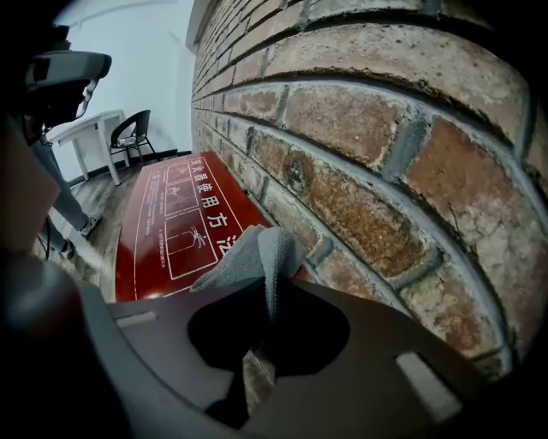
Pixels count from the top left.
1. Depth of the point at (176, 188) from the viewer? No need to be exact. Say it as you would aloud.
eighteen centimetres
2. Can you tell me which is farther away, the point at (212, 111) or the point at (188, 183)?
the point at (212, 111)
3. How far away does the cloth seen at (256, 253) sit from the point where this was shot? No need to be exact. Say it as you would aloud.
eleven centimetres
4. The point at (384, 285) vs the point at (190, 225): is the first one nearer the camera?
yes
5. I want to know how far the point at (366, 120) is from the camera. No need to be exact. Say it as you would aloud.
six centimetres
